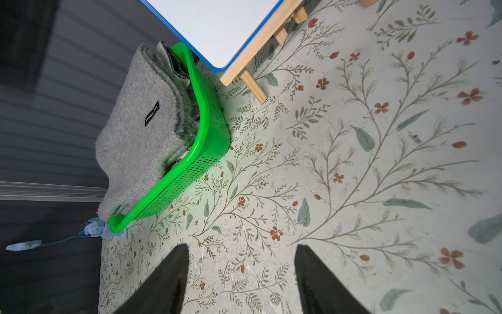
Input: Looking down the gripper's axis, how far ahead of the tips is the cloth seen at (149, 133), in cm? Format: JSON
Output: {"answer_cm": 23.6}
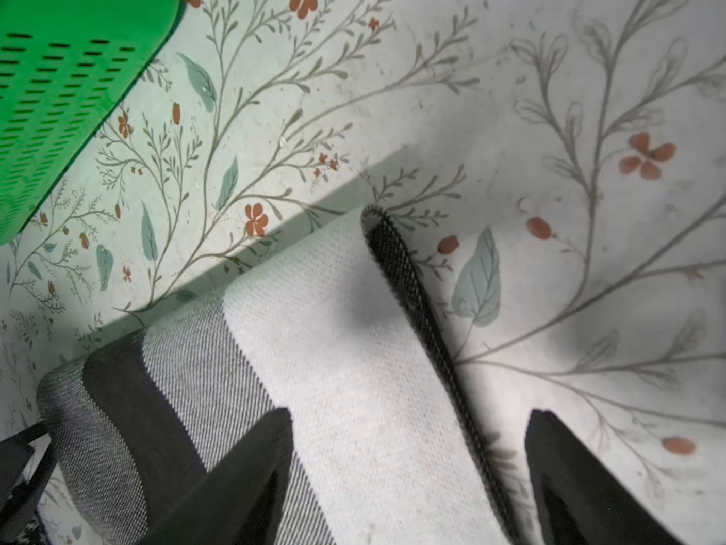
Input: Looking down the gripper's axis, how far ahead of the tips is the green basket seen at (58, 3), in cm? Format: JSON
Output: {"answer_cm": 8.0}
